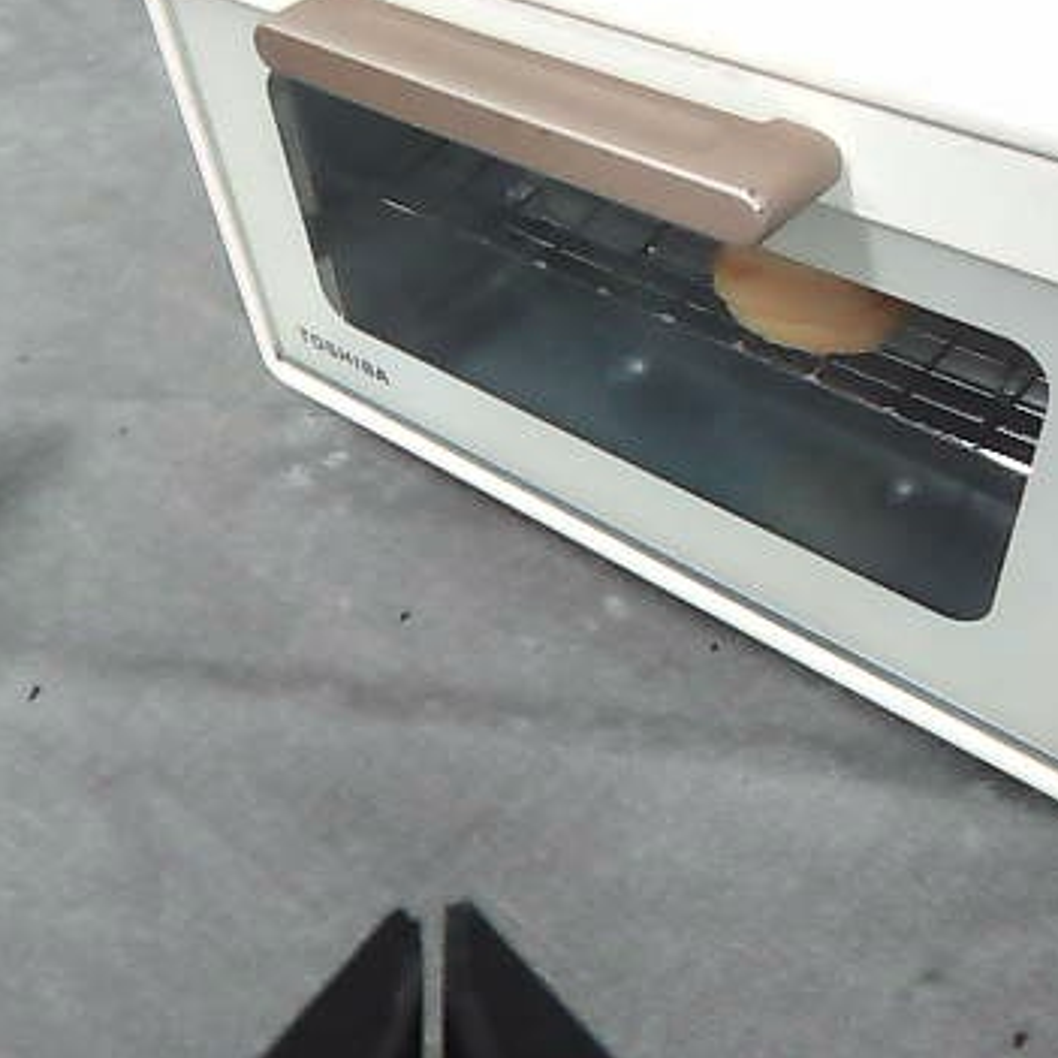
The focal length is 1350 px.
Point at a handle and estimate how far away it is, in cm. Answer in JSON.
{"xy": [724, 176], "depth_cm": 25.1}
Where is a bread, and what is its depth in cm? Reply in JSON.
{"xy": [785, 299], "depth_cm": 30.9}
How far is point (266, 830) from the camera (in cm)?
40.3
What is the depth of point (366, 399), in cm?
47.4
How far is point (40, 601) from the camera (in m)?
0.47
